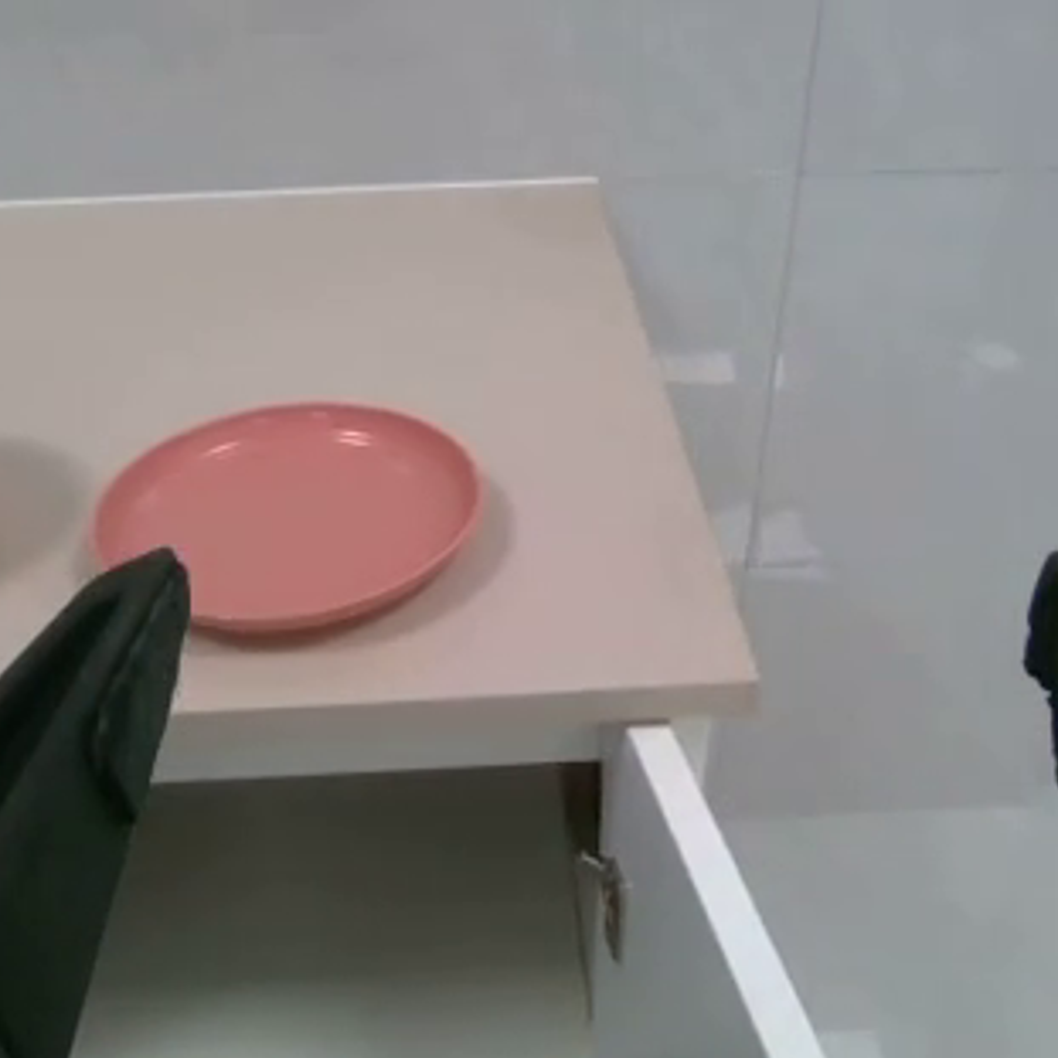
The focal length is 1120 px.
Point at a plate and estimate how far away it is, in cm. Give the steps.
Location: (290, 511)
Edge pixels: (94, 550), (484, 494)
Span in the image = √((484 - 94)² + (550 - 494)²) = 394 px
Physical span ≈ 16.8 cm
Distance from the camera = focal length · physical span / span in the image = 1120 · 16.8 / 394 = 47.8 cm
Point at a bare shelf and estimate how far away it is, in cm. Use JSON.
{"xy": [321, 1001], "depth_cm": 70.5}
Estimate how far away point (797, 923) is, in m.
1.181
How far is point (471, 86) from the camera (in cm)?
83.7
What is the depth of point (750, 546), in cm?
113.9
